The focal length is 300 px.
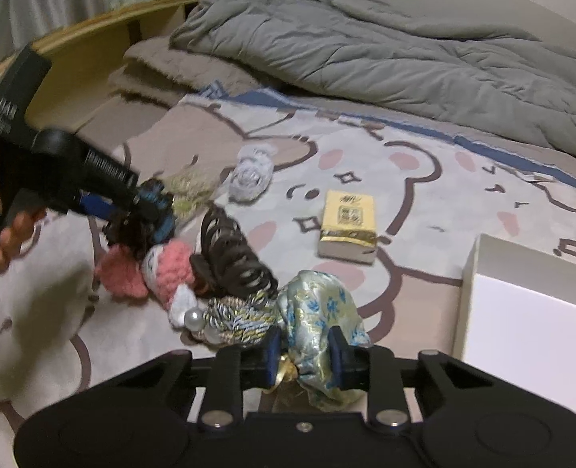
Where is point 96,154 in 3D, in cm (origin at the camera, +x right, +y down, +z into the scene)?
(-12.4, -5.4, 15.9)

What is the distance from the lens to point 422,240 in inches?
11.58

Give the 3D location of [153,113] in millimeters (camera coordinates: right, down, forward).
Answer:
(-347, -316, 670)

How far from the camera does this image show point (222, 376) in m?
0.071

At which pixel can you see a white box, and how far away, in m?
[540, 321], 0.198 m

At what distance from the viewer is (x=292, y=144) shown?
44.9 centimetres

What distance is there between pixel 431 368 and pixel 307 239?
0.769 ft

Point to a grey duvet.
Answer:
(380,53)

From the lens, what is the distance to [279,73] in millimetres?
639

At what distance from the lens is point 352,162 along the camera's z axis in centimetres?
39.9

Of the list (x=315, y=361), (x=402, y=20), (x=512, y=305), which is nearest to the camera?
(x=315, y=361)

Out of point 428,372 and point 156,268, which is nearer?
point 428,372

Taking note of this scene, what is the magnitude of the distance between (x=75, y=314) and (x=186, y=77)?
0.594 meters

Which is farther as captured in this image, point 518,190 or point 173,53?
point 173,53

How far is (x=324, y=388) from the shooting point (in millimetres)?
108

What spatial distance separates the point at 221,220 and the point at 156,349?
125 millimetres

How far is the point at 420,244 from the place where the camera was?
0.291m

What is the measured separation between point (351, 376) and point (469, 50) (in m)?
0.932

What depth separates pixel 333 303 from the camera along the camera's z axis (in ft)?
0.436
